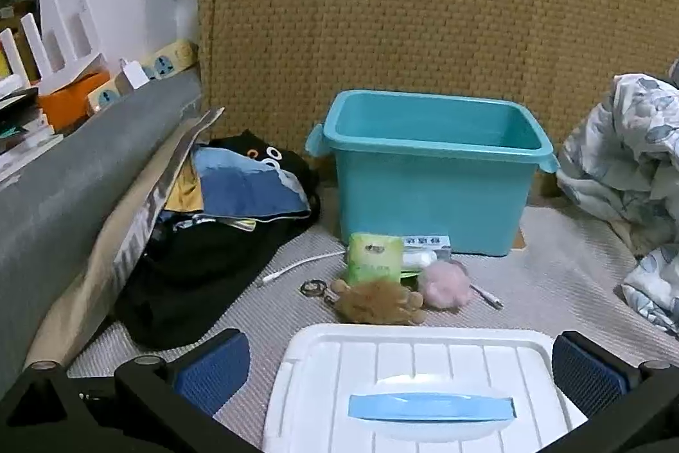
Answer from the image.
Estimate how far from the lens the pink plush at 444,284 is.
Roughly 49.4 cm.
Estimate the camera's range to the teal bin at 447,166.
Estimated at 53.0 cm.
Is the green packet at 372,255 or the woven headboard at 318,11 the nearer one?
The green packet is closest.
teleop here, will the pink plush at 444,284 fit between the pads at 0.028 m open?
no
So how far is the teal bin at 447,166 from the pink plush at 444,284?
Approximately 13.2 cm.
